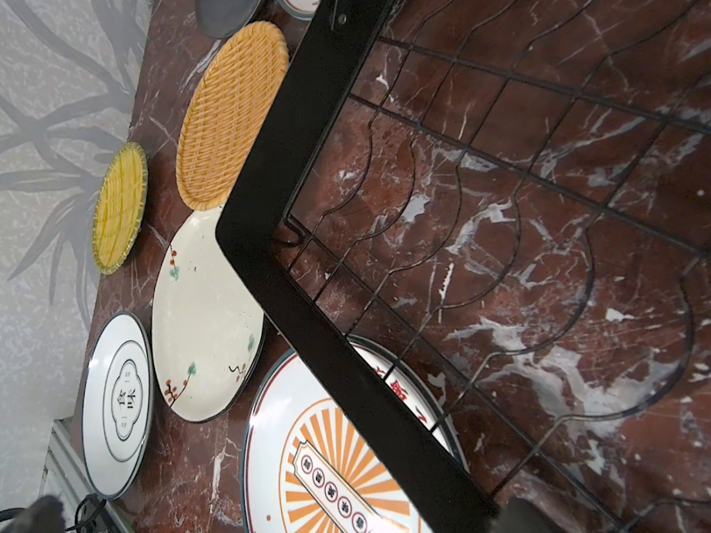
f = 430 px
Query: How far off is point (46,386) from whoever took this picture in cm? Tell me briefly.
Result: Roughly 65.1 cm from the viewpoint.
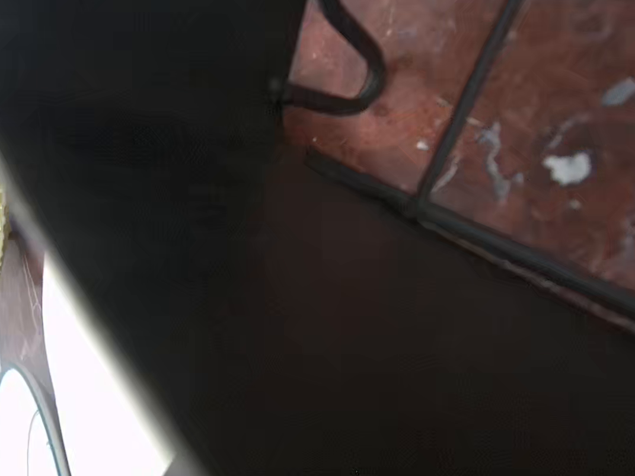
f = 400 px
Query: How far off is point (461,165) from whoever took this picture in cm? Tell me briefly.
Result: Roughly 8.3 cm from the viewpoint.
